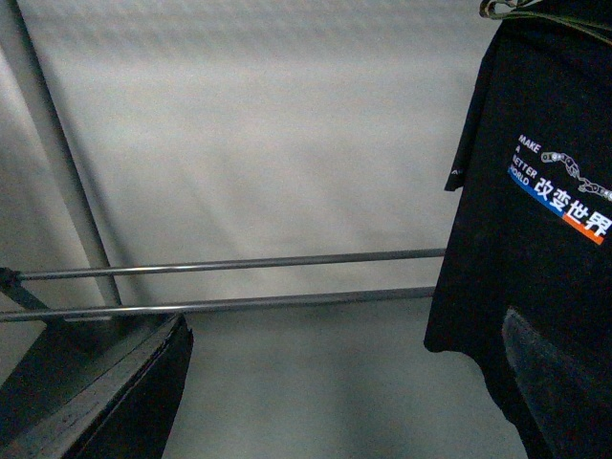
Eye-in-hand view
Is point 570,103 or is point 548,359 the farther one from the camera?

point 570,103

Which one's nearer, point 474,133 or point 103,235?

point 474,133

Range to point 538,54 in cm?

54.9

When you look at this picture and think about how far things are from the camera, which would you say is nearer, point 594,207 or point 92,212?

point 594,207

